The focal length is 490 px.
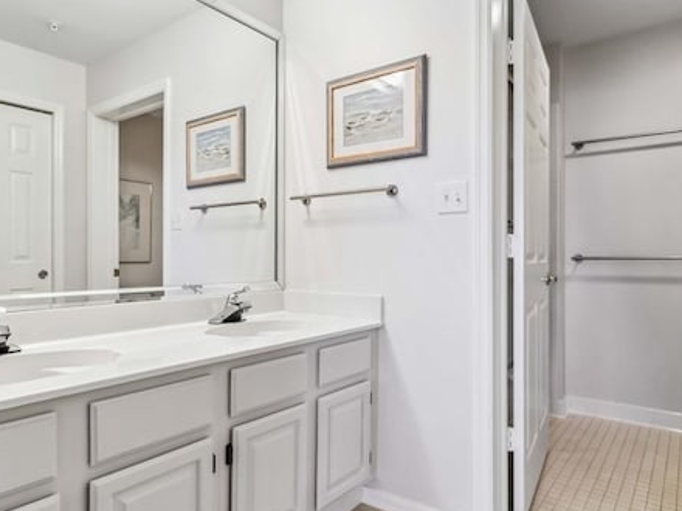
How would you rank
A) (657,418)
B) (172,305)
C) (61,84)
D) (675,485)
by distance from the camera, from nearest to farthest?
(61,84) < (172,305) < (675,485) < (657,418)

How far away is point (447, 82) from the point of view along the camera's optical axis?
1.80 m

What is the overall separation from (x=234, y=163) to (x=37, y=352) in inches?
43.5

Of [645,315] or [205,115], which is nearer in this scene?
[205,115]

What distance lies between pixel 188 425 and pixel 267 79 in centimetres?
160

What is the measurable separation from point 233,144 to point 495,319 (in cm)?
127

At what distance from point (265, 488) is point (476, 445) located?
0.74m

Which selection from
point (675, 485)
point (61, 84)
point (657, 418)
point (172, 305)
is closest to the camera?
point (61, 84)

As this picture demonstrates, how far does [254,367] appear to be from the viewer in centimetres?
139

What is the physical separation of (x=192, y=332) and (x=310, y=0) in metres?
1.52

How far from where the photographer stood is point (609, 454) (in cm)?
250

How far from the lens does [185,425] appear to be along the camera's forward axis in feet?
3.89

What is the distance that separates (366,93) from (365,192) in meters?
0.40

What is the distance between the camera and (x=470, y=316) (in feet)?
5.63

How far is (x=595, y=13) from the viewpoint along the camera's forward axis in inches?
110

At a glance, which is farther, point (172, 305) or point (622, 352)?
point (622, 352)

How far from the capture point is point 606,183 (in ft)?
10.2

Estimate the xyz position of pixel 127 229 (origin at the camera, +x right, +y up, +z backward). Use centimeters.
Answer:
(-76, 9, -172)

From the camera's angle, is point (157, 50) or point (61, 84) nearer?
point (61, 84)

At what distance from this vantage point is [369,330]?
1.88 metres

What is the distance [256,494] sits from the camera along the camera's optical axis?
1.38 m

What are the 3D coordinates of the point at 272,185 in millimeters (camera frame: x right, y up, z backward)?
(-316, 318, -2235)

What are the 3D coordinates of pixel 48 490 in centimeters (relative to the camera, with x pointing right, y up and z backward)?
(-58, -47, -94)
